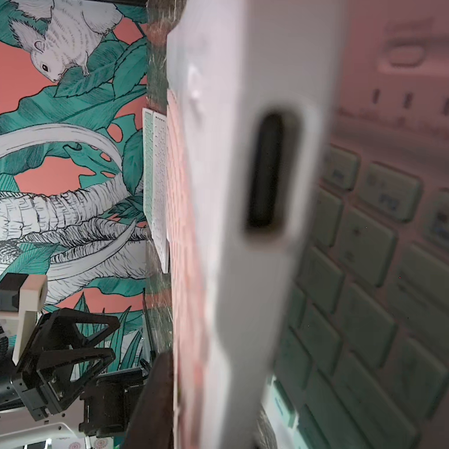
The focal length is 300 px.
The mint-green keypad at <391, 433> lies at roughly 0.070 m from the camera.
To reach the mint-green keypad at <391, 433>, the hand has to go right.
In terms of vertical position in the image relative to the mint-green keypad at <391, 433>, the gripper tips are further up.
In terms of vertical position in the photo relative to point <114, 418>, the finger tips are further up.
